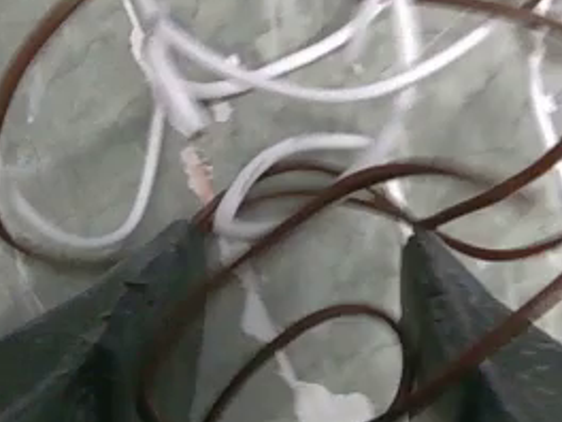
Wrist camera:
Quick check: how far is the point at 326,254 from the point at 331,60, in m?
0.037 m
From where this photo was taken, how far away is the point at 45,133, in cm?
14.9 cm
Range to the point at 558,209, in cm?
20.5 cm
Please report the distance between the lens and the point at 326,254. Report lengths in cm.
17.5 cm
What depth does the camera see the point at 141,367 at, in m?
0.110 m
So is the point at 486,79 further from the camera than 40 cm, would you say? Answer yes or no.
no
